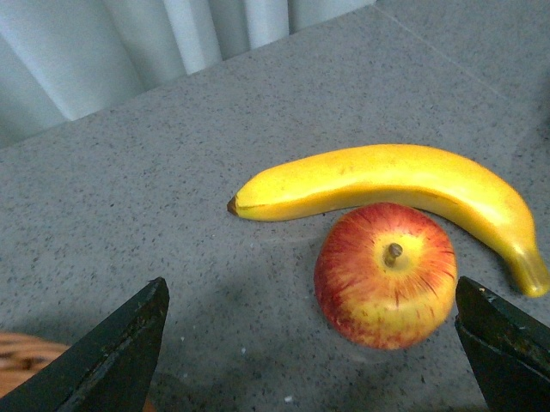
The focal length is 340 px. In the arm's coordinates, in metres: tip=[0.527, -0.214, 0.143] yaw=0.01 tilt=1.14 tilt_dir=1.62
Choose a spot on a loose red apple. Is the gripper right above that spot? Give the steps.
Loose red apple: pixel (384, 274)
Where the gripper would land: (304, 362)
Error right in the picture ≈ 0.037 m
Error up in the picture ≈ 0.024 m
Picture right, in the arm's axes = (cos(yaw), sin(yaw)) = (cos(0.01), sin(0.01)) = (1.000, 0.010)
Picture up, in the arm's axes = (-sin(yaw), cos(yaw)) = (-0.010, 1.000)
Move = error right × picture right + error up × picture up = 0.037 × (1.000, 0.010) + 0.024 × (-0.010, 1.000) = (0.037, 0.024) m
Target = tip + move = (0.527, -0.214) + (0.037, 0.024) = (0.564, -0.190) m
Distance to move = √(0.037² + 0.024²) = 0.044 m
Lined up (within 0.02 m)? 0.044 ≥ 0.02, so no
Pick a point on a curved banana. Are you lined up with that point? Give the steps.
Curved banana: pixel (387, 184)
Where the gripper would land: (304, 362)
Error right in the picture ≈ 0.056 m
Error up in the picture ≈ 0.096 m
Picture right, in the arm's axes = (cos(yaw), sin(yaw)) = (cos(0.01), sin(0.01)) = (1.000, 0.010)
Picture up, in the arm's axes = (-sin(yaw), cos(yaw)) = (-0.010, 1.000)
Move = error right × picture right + error up × picture up = 0.056 × (1.000, 0.010) + 0.096 × (-0.010, 1.000) = (0.055, 0.097) m
Target = tip + move = (0.527, -0.214) + (0.055, 0.097) = (0.582, -0.117) m
Distance to move = √(0.055² + 0.097²) = 0.112 m
Lined up (within 0.02 m)? 0.112 ≥ 0.02, so no
